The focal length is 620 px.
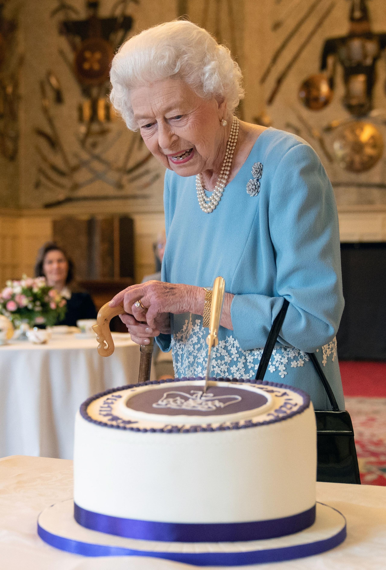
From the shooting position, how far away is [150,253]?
9906 mm

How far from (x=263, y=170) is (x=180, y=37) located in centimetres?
33

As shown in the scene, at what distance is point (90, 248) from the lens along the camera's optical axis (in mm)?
9844

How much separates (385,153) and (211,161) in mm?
8299

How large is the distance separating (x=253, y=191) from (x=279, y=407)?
0.71 meters

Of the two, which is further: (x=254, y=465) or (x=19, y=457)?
(x=19, y=457)

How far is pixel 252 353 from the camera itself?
1.38 meters

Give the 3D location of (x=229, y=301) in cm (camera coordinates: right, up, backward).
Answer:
(8, -4, -132)

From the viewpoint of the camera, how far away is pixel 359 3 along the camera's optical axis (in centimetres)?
920

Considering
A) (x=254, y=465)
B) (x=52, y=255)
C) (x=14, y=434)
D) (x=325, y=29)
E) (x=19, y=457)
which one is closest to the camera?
(x=254, y=465)

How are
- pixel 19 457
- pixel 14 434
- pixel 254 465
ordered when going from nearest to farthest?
pixel 254 465, pixel 19 457, pixel 14 434

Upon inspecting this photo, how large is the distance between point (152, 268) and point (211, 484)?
9332mm

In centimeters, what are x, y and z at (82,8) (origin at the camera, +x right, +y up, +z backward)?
(-181, 455, -1015)

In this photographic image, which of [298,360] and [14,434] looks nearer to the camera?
[298,360]

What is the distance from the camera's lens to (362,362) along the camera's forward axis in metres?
8.58

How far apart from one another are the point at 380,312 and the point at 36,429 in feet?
20.2

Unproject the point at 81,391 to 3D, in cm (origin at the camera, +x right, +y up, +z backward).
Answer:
(-64, -61, -354)

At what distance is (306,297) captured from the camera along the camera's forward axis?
1.22 metres

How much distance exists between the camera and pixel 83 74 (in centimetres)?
1004

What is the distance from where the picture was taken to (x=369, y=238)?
913cm

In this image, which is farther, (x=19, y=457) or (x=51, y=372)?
(x=51, y=372)

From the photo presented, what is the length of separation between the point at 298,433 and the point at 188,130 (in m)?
0.79

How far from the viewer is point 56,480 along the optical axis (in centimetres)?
105
